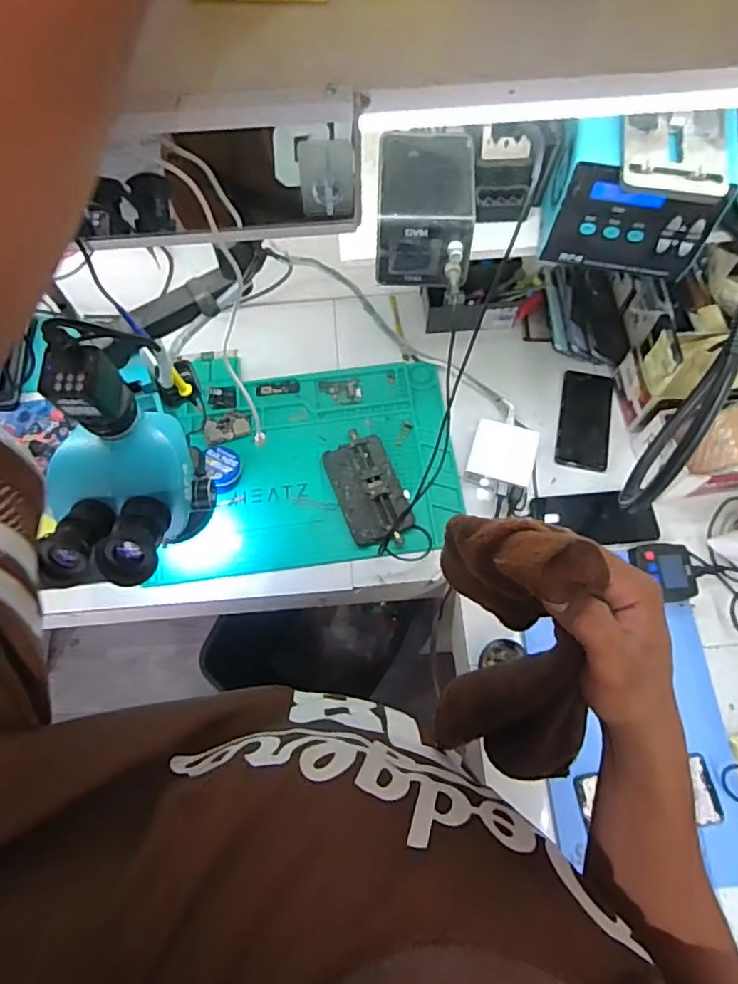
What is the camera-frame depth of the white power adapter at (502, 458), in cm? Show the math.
Edge pixels: (470, 448), (535, 463)
Physical size across the view ≈ 9.4 cm
Size in pixels = √((535 - 470)² + (463 - 448)²) = 67 px
Focal length ≈ 570 px
Distance from the camera = focal length × physical size / size in pixels = 570 × 9.4 / 67 = 80.0 cm
